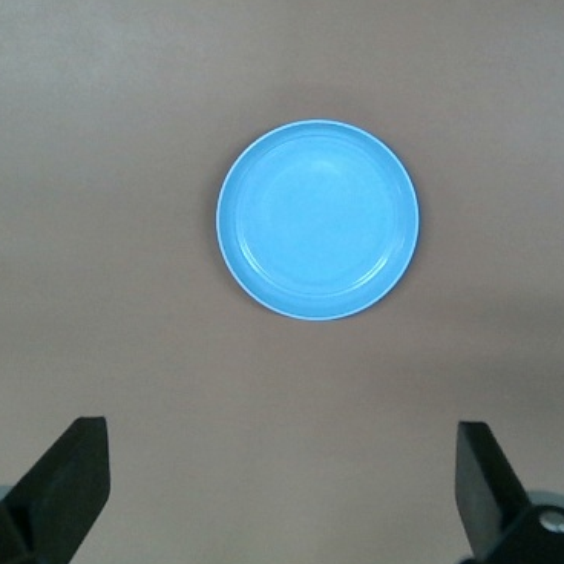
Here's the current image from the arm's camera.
The forward distance from the fingertips along the gripper's pointing direction to the blue plate @ column 318, row 204 is 44 centimeters.
In the wrist camera view, aligning the jaws with the blue plate @ column 318, row 204 takes a move of 1 centimeter right and 2 centimeters up.
